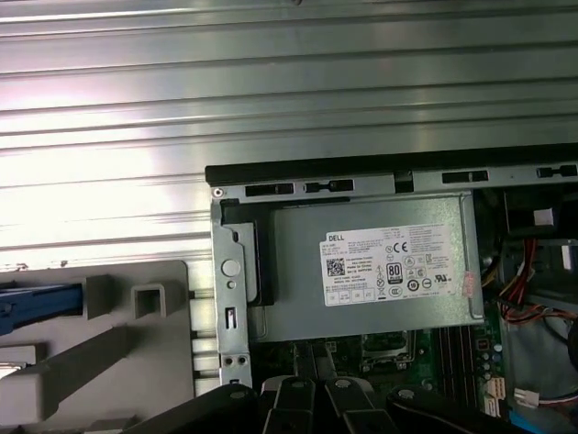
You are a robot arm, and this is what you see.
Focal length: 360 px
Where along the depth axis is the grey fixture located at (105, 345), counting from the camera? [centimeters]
The grey fixture located at (105, 345) has a depth from the camera of 31.1 centimeters.

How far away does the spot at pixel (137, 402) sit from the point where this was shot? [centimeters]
From the viewpoint of this photo, the spot at pixel (137, 402) is 34.8 centimeters away.

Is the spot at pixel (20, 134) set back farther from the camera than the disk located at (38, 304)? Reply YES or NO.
YES

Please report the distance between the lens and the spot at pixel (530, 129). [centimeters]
The spot at pixel (530, 129) has a depth from the camera of 38.3 centimeters.

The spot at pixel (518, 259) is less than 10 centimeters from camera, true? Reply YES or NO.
NO

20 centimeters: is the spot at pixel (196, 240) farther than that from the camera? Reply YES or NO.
YES

